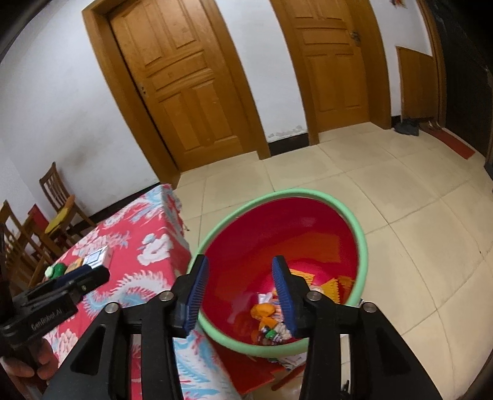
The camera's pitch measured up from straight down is 54 degrees.
